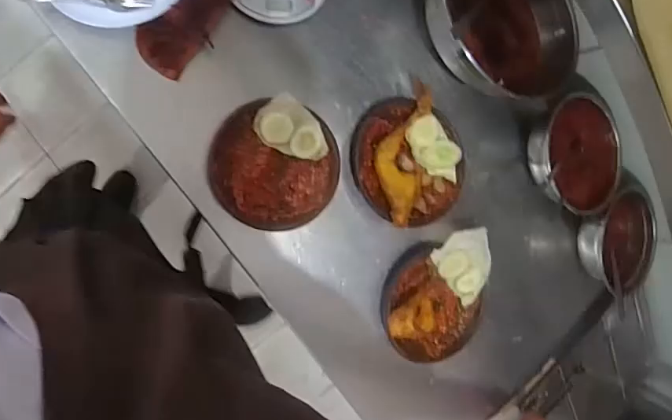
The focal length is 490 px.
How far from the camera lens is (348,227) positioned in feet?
2.327

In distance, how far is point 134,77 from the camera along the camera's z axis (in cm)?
61.0

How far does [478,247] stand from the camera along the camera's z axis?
2.404ft

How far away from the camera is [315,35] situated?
26.83 inches

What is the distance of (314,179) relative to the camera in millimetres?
664

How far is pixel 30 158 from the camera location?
1.298 m

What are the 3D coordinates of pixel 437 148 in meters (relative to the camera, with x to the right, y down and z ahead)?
(0.156, -0.091, 0.714)

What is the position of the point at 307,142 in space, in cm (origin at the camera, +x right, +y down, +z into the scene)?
(-3.6, -9.0, 64.5)

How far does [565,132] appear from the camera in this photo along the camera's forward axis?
724 millimetres

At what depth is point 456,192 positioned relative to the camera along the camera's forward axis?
740mm

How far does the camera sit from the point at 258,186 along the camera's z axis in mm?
651
